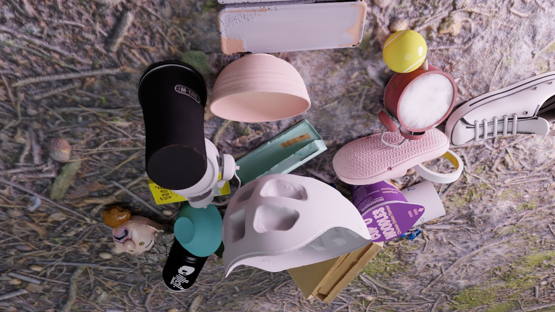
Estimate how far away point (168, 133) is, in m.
0.51
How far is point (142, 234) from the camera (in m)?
0.79
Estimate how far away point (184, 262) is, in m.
0.86
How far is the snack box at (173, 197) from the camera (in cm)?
77.9
